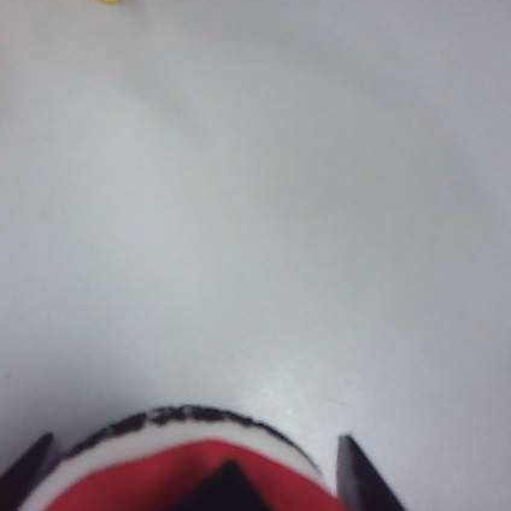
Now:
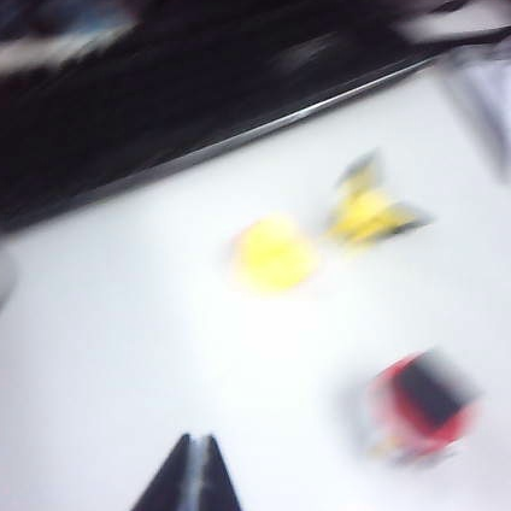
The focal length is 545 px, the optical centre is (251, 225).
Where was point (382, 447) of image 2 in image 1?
out of view
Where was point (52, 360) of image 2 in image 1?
out of view
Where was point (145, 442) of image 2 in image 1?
out of view
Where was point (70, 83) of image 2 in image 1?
out of view
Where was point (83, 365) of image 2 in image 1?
out of view
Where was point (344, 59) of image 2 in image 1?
out of view
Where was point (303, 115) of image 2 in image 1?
out of view
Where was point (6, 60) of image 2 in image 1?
out of view
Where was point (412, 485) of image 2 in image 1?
out of view
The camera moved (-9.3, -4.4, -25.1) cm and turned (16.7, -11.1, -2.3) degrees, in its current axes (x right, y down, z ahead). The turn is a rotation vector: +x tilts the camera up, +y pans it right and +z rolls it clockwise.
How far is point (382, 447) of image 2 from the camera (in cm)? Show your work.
Match in image 1: out of view, so can't triangulate
Depth by eye ≈ 33.0 cm
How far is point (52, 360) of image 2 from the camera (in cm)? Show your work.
Match in image 1: out of view, so can't triangulate
Depth by eye ≈ 35.3 cm
